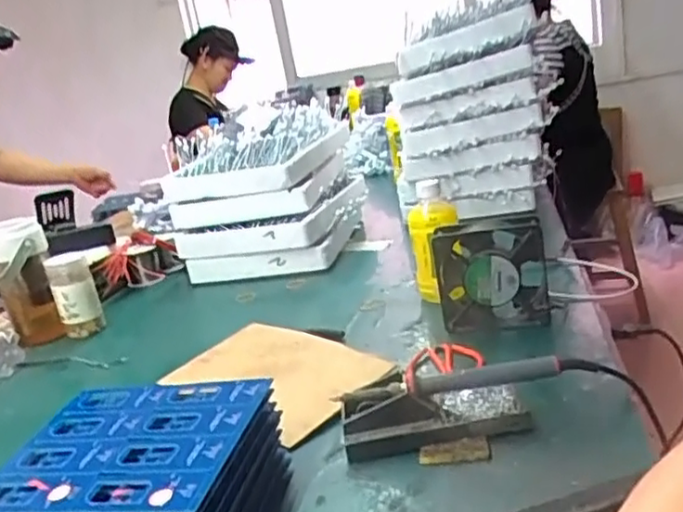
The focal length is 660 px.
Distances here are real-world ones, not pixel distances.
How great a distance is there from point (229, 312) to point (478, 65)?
56.8 centimetres

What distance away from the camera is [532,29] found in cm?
111.0

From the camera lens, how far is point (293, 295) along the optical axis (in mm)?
1040

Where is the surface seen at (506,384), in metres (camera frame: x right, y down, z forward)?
(0.149, 0.116, 0.596)

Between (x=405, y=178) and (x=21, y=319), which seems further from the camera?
(x=405, y=178)

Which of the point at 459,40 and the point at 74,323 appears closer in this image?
the point at 74,323

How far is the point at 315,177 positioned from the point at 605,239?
71.74 inches

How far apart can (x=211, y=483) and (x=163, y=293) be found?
0.71m

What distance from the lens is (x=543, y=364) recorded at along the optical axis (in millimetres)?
587

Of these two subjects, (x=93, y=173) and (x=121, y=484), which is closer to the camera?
(x=121, y=484)

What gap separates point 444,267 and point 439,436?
0.25 meters

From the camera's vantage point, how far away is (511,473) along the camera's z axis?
1.723 ft

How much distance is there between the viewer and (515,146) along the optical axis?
1.15m

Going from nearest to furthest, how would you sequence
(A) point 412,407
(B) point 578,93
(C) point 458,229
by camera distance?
1. (A) point 412,407
2. (C) point 458,229
3. (B) point 578,93

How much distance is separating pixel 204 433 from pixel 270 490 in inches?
2.85

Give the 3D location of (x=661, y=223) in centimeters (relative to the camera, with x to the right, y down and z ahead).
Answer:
(126.4, -13.0, 261.5)

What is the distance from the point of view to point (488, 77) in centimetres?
110.5

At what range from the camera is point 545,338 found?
0.73m

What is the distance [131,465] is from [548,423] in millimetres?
361

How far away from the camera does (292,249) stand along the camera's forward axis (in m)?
1.07

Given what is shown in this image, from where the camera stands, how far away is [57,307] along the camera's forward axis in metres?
0.99

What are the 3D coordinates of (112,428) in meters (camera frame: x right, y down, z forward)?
(-0.185, 0.140, 0.535)

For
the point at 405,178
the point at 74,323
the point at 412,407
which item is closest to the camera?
the point at 412,407
